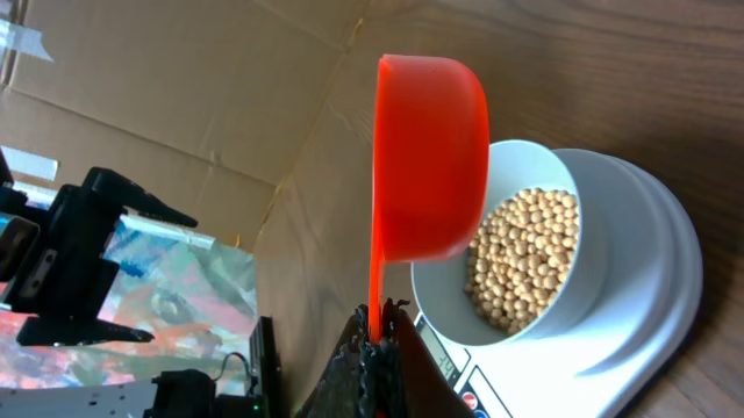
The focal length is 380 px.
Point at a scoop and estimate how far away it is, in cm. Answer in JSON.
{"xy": [430, 167], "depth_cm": 9.3}
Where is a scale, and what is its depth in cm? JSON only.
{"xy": [574, 373], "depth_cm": 19.4}
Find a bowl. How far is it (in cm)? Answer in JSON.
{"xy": [526, 167], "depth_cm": 22.2}
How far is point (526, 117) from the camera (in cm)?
33.1
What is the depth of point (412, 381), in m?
0.062
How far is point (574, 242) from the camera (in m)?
0.203
